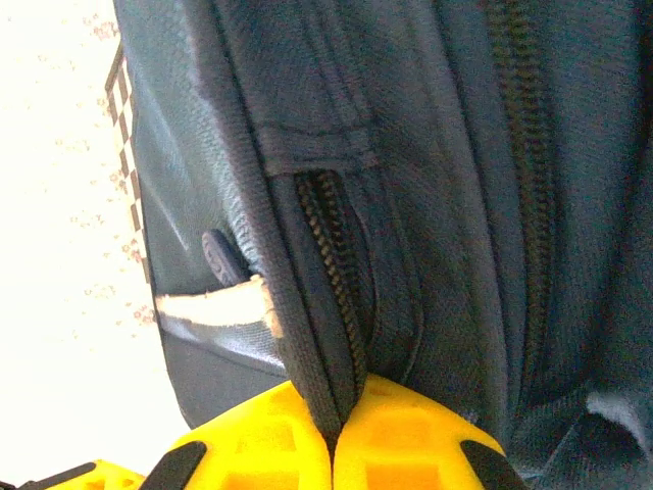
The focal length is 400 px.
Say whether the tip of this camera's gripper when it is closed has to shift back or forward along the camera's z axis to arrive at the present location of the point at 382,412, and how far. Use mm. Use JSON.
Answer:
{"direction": "back", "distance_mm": 21}

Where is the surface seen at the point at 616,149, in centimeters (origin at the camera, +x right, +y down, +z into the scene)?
(5.2, -1.7, 7.1)

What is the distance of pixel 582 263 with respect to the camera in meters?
0.08

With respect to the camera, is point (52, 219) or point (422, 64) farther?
point (52, 219)

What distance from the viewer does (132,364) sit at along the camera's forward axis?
0.68 m

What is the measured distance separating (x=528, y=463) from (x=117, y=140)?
2.099ft

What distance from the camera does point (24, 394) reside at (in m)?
0.59

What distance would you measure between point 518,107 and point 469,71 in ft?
0.04

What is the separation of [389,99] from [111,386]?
0.75 meters

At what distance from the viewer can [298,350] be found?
0.07 m

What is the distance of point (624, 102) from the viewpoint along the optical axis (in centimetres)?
6.9

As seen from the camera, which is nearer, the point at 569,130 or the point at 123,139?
the point at 569,130

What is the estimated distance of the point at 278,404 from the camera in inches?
2.99

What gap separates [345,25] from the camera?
70mm

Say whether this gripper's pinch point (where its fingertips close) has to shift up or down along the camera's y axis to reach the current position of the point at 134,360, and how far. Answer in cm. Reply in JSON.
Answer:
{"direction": "down", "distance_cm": 16.5}

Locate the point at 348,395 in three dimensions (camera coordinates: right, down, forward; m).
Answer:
(0.004, 0.028, 0.073)

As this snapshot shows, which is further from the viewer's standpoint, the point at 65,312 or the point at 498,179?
the point at 65,312

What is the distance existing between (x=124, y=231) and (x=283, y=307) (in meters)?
0.68

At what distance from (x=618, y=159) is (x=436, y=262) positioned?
0.04m

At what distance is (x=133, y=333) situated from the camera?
2.225ft

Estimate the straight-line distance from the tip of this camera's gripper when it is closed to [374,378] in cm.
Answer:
1.6

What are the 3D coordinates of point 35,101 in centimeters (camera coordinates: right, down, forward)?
(-42.2, -20.6, 56.6)

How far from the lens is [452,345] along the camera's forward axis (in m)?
0.08

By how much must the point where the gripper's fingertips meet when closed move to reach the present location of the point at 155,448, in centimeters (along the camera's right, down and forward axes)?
(-31.7, 33.7, 62.8)
